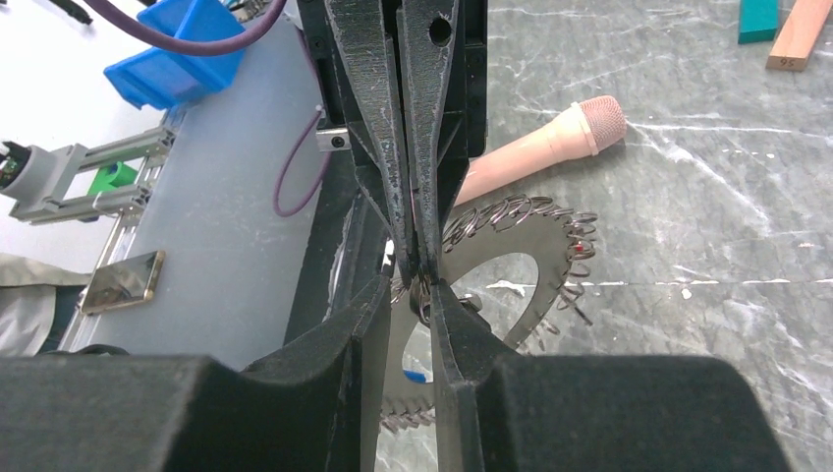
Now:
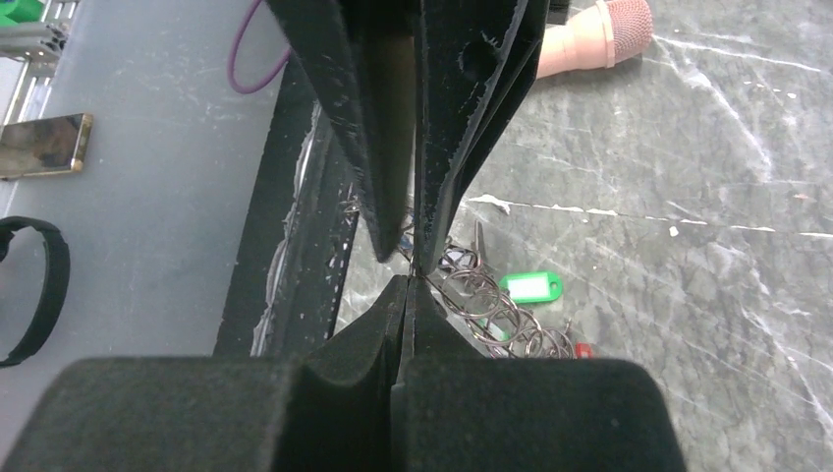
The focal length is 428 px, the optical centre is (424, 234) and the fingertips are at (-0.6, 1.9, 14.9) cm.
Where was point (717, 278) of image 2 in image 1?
[742, 336]
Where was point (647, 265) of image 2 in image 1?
[667, 331]
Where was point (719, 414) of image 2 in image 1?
out of view
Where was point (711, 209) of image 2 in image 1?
[719, 268]
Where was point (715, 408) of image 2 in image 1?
out of view
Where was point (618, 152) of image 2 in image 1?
[618, 227]
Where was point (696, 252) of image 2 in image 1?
[714, 311]
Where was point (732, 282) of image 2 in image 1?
[759, 338]
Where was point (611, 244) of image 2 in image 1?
[627, 313]
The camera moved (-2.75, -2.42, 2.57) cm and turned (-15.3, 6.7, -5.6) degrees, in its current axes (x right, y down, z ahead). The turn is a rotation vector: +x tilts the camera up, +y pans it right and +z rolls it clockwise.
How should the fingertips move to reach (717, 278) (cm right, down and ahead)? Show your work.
Same point in image 1: (742, 336)
Lens distortion: small
Corrected for the turn = (742, 336) rotated by (15.3, -6.7, 5.6) degrees = (657, 242)
Disparity in x = 657 − 717 = -60 px
Pixels from centre = 657 − 424 = 233 px
Depth = (focal length × move right − pixels from centre × move ahead) ÷ disparity = (428 × (-2.75) − 233 × 2.57) ÷ (-60) = (-1177 − 598.81) ÷ (-60) = -1775.81 ÷ (-60) = 29.6 cm
Right of the camera ≈ 20.5 cm
Down from the camera ≈ 3.1 cm
Offset = (right, down, depth) − fingertips = (20.5, 3.1, 29.6) − (-0.6, 1.9, 14.9) = (21.1, 1.2, 14.7) cm
If I closed now, would that point be between the fingertips? no
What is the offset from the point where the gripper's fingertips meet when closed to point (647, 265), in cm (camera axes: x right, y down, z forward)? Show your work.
Same point in image 1: (667, 331)
Lens distortion: small
Corrected for the turn = (667, 331) rotated by (15.3, -6.7, 5.6) degrees = (594, 232)
Disparity in x = 594 − 647 = -53 px
Pixels from centre = 594 − 424 = 170 px
Depth = (focal length × move right − pixels from centre × move ahead) ÷ disparity = (428 × (-2.75) − 170 × 2.57) ÷ (-53) = (-1177 − 436.9) ÷ (-53) = -1613.9 ÷ (-53) = 30.5 cm
Right of the camera ≈ 16.0 cm
Down from the camera ≈ 2.3 cm
Offset = (right, down, depth) − fingertips = (16.0, 2.3, 30.5) − (-0.6, 1.9, 14.9) = (16.6, 0.4, 15.6) cm
If I closed now, would that point be between the fingertips? no
